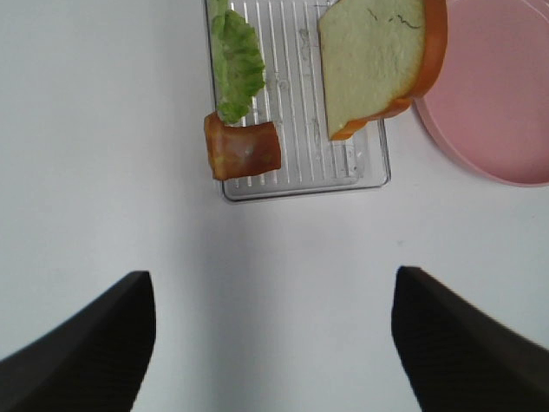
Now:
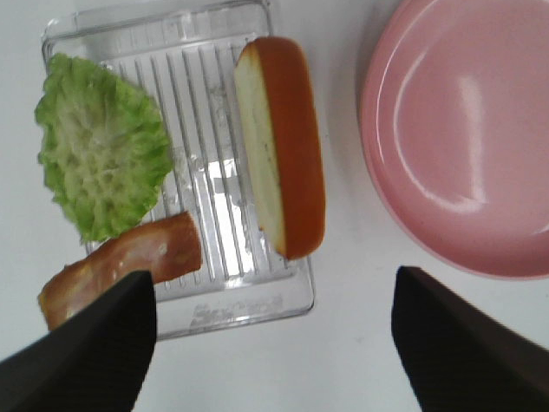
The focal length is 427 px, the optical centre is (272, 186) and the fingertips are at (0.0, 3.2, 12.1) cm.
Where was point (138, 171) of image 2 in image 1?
[239, 82]
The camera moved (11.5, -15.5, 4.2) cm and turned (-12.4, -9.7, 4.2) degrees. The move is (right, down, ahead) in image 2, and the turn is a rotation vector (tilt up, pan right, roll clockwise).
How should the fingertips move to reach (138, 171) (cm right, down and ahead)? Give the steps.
Same point in image 1: (239, 82)
Lens distortion: small
With the camera's turn undone = (239, 82) rotated by (12.4, 9.7, -4.2) degrees = (300, -23)
Shift in y = -23 − 171 = -194 px
Pixels from centre = -23 − 186 = -209 px
Depth = (focal length × move down − pixels from centre × move ahead) / shift = (427 × (-15.5) − (-209) × 4.2) / (-194) = (-6618.5 − (-877.8)) / (-194) = -5740.7 / (-194) = 29.6 cm
Right of the camera = (x − centre x) × depth / focal length = (138 − 272) × 29.6 / 427 = -9.3 cm
Down from the camera = (y − centre y) × depth / focal length = (171 − 186) × 29.6 / 427 = -1.0 cm
Offset = (right, down, depth) − fingertips = (-9.3, -1.0, 29.6) − (0.0, 3.2, 12.1) = (-9.3, -4.2, 17.5) cm
Between the fingers? no
